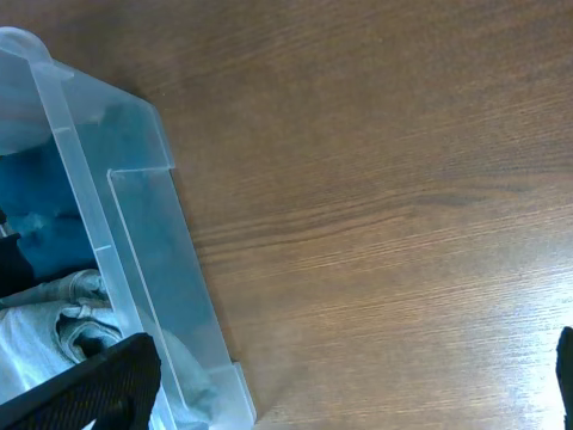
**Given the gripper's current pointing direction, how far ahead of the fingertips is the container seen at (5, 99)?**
Around 236 millimeters.

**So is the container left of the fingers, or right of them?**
Left.

